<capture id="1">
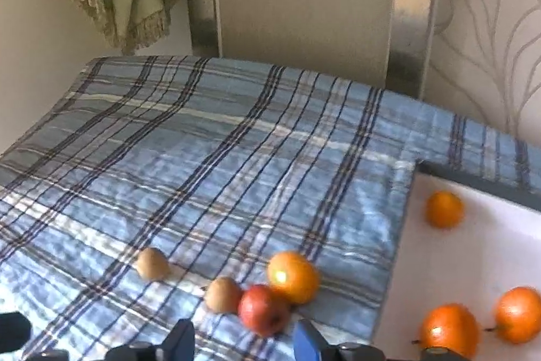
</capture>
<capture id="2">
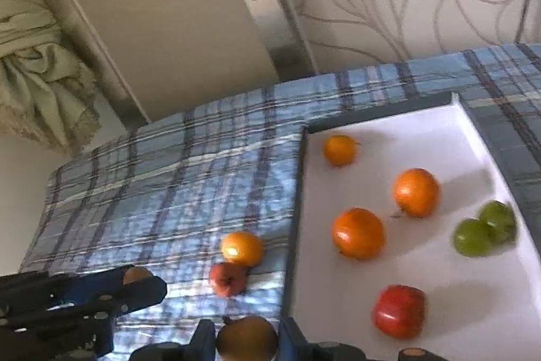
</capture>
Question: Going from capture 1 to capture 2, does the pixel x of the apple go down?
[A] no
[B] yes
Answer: A

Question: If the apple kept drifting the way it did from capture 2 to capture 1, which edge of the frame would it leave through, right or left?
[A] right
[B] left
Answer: B

